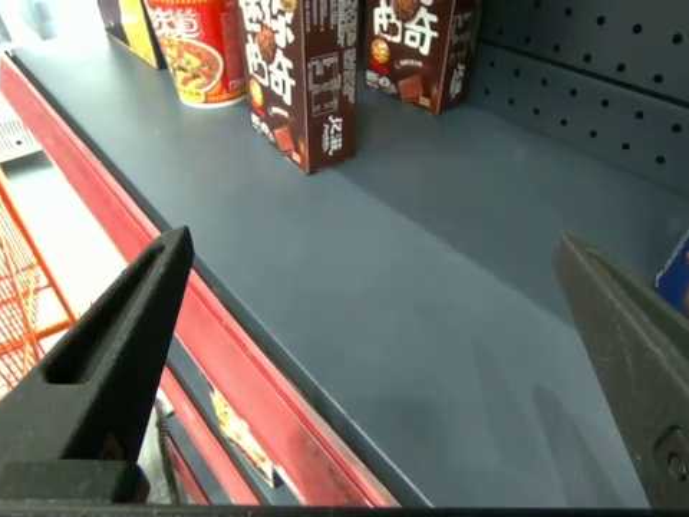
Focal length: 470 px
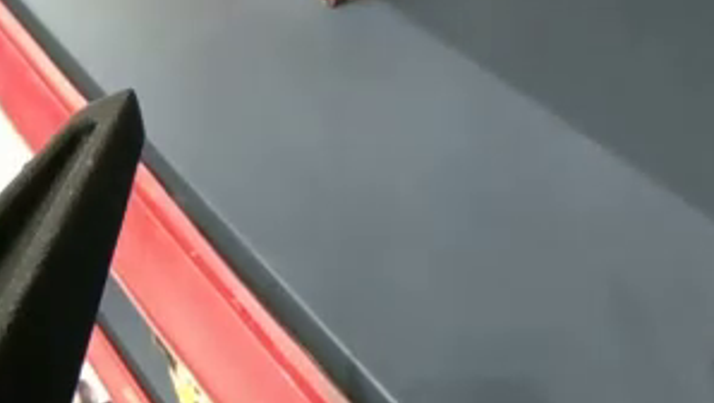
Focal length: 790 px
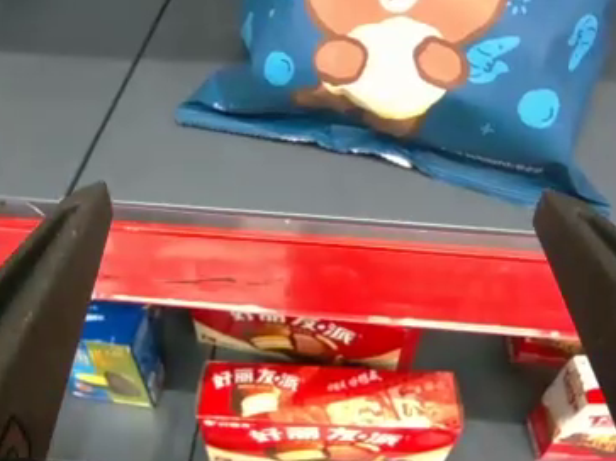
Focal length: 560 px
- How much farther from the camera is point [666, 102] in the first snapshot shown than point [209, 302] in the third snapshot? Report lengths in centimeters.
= 6.6
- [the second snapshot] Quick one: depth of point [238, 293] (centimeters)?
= 26.7
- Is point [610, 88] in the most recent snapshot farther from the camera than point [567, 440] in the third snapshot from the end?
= yes
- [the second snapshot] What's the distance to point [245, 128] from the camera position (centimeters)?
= 30.7
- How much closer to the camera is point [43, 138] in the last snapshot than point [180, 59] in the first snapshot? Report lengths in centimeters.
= 12.5
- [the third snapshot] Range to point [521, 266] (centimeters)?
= 25.3
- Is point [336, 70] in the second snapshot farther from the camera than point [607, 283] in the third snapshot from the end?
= yes
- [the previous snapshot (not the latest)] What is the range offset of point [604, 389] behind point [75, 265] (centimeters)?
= 13.0
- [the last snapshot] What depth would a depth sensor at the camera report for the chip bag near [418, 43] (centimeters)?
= 25.4
